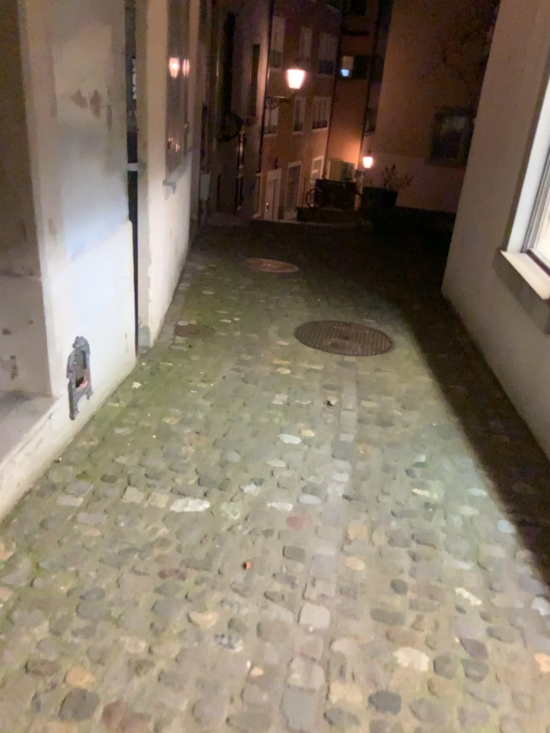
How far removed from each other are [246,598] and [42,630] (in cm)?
56

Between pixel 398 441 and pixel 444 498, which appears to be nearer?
pixel 444 498

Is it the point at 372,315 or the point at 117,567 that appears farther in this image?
the point at 372,315

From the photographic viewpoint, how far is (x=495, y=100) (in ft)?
13.5

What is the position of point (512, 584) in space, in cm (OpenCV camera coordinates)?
(76, 72, 192)

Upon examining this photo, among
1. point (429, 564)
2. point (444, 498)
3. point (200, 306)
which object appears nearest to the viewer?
point (429, 564)

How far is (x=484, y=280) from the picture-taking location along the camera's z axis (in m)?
4.05

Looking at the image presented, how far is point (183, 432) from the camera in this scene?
105 inches

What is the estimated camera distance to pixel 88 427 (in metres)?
2.62

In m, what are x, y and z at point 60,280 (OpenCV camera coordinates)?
(-0.79, -0.29, 2.23)

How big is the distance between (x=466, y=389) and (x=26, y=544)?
8.28ft

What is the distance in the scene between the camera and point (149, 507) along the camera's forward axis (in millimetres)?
2131

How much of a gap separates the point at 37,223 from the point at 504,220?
3002 mm

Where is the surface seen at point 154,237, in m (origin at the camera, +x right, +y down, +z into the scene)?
(-0.69, -0.70, 3.47)

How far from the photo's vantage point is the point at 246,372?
3430 millimetres

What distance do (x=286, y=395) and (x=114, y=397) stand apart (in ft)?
2.89

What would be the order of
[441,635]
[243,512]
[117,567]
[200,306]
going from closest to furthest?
[441,635] < [117,567] < [243,512] < [200,306]

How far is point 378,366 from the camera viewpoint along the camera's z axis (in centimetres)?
374

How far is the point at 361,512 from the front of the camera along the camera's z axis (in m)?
2.24

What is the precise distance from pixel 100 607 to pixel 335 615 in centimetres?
66

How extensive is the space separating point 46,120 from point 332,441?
5.67 feet

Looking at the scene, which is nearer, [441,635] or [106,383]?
[441,635]

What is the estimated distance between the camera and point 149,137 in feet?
10.3
